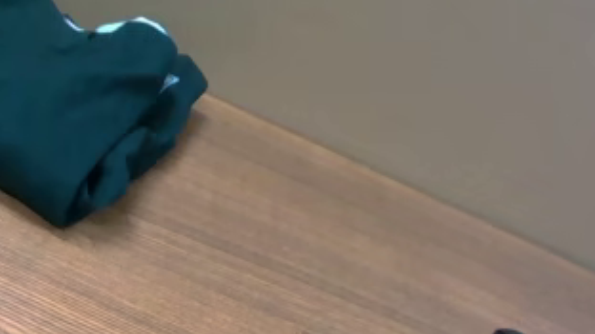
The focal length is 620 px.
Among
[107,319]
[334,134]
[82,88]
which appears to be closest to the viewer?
[107,319]

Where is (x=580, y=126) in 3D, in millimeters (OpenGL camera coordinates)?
(263, 39, -636)

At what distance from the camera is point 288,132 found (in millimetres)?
634

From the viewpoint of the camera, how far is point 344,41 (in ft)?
1.954

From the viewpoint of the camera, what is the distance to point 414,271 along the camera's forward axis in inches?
20.72

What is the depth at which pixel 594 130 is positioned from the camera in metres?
0.638

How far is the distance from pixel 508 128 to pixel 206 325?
1.310 ft

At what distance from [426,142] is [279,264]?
0.866 feet

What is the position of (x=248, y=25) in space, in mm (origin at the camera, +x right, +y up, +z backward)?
(-47, 135, -588)

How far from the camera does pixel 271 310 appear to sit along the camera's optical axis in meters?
0.397

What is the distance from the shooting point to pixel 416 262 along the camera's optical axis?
0.540 metres

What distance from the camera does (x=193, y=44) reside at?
59.8 cm

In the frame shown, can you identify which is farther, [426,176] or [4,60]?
[426,176]

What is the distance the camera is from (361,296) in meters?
0.460

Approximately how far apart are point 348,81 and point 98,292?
35.8 cm

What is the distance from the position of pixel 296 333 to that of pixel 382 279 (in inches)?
4.75

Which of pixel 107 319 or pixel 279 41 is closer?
pixel 107 319

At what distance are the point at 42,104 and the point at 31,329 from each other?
0.147 m

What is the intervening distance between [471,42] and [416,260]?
0.206 meters

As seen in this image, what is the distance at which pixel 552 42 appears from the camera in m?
0.595

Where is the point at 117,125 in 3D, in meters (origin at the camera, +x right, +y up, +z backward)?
(-0.119, 0.028, -0.395)

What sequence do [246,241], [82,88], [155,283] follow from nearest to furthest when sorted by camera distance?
[155,283] < [82,88] < [246,241]

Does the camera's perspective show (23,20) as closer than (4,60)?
No
